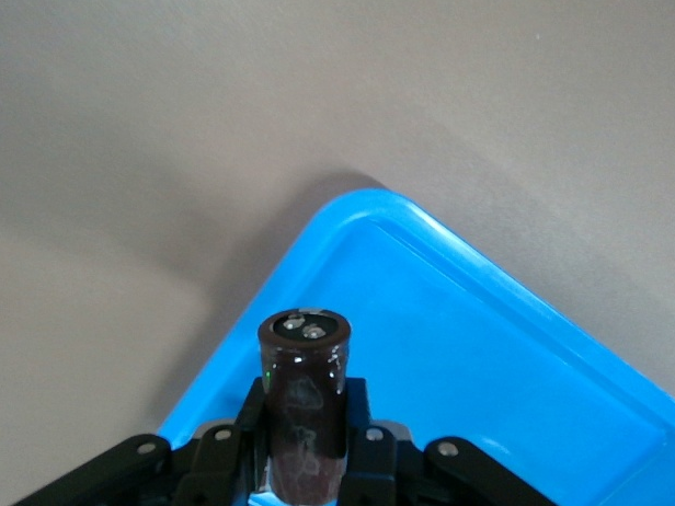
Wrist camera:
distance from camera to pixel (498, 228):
25.1 cm
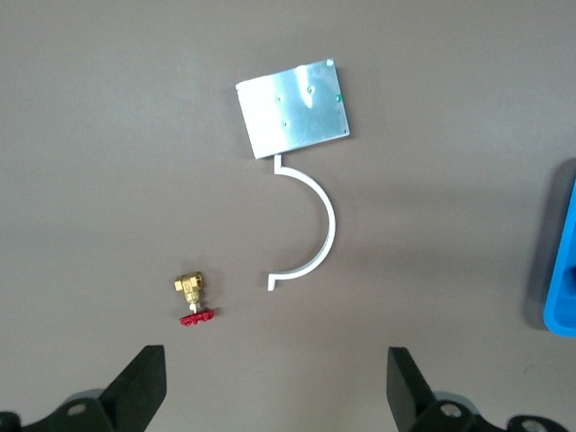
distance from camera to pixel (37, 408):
64.1 cm
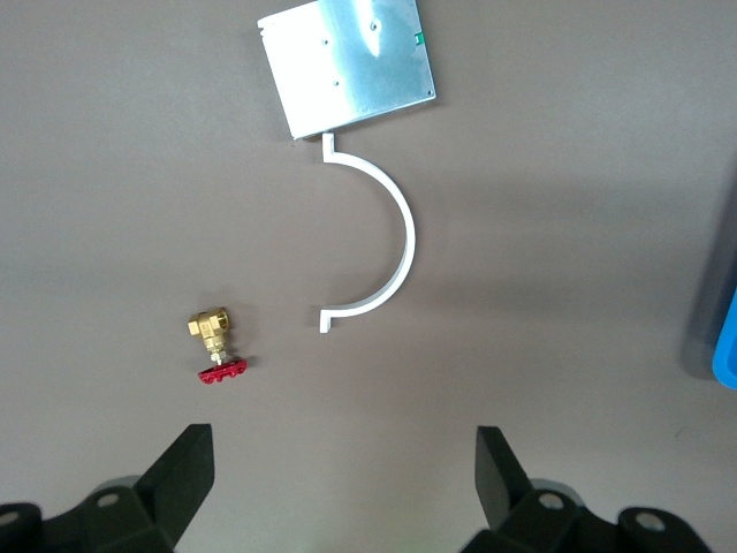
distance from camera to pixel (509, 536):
8.8 cm
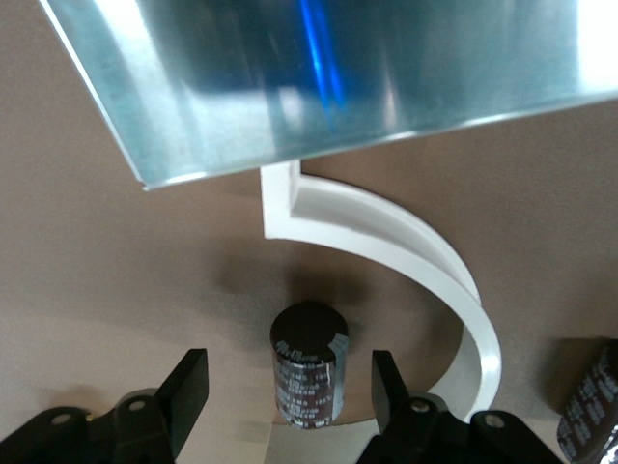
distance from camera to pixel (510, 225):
12.6 cm
